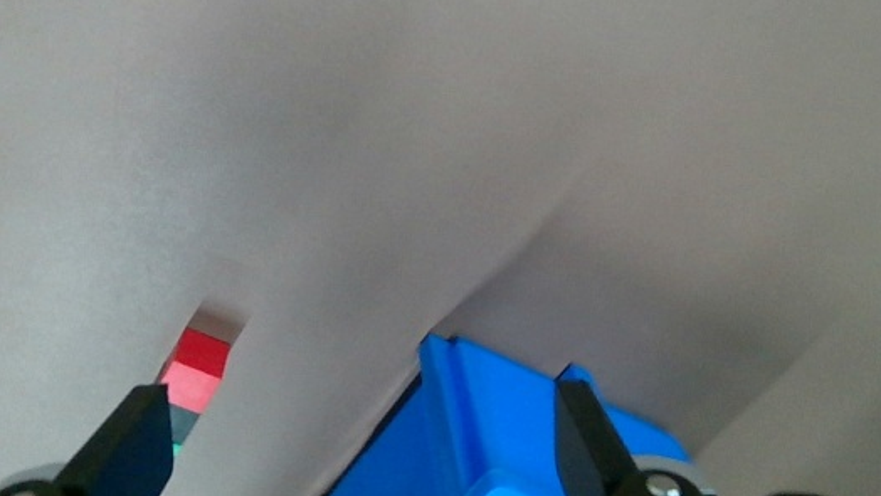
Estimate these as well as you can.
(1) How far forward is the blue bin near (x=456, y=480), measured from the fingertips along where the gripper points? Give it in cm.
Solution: Roughly 18.5 cm
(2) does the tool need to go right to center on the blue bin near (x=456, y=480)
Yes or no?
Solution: Yes
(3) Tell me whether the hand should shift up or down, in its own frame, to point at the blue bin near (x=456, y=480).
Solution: Down
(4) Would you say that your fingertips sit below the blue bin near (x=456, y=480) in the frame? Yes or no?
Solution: No
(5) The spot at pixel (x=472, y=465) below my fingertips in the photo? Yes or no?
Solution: Yes
